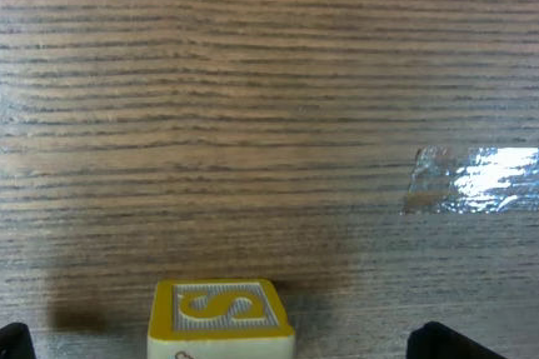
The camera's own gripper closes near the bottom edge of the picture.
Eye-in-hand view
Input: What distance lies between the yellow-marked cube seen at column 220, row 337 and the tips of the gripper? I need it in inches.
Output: 0.6 in
